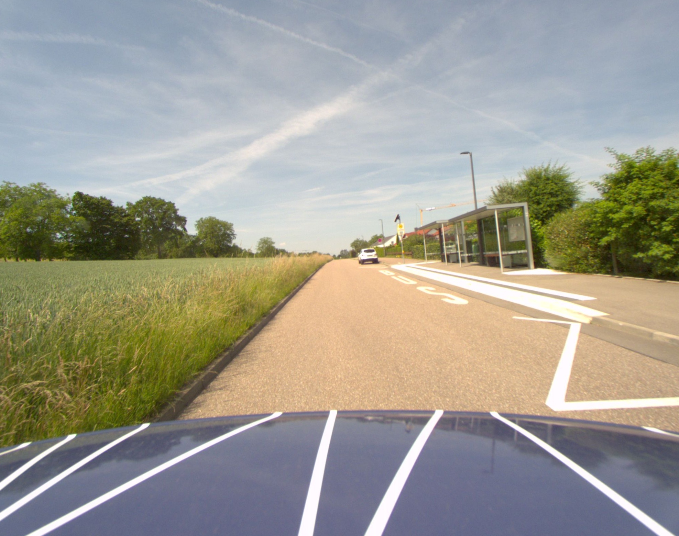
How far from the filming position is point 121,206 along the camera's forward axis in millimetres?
60147

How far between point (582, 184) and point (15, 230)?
6866cm

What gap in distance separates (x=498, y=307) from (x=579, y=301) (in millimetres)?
1580

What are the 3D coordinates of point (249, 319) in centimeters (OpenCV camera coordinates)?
(-181, 102, 632)

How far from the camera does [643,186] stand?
7808 millimetres

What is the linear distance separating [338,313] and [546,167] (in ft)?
37.6

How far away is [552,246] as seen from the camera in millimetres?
11097

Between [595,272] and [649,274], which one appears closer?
[649,274]

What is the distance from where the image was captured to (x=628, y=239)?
8.14 m

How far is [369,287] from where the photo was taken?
1357 centimetres

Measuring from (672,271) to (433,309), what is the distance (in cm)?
544

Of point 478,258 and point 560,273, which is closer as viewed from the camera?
point 560,273

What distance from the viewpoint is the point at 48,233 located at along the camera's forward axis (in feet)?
157

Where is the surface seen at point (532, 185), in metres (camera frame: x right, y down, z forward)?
(8.47, -3.63, 13.72)

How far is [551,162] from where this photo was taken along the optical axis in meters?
13.4

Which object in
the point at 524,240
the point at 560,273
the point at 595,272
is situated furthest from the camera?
the point at 524,240

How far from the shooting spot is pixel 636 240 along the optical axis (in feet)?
26.3

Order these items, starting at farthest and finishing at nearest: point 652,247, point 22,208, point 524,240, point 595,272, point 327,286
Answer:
point 22,208 → point 327,286 → point 524,240 → point 595,272 → point 652,247

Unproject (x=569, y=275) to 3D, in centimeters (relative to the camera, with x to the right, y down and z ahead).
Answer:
(757, 21, 1047)

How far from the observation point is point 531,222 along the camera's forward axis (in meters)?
12.9

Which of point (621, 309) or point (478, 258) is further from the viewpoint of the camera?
point (478, 258)

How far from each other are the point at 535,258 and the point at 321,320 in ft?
31.4

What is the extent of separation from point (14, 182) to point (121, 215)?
15076mm
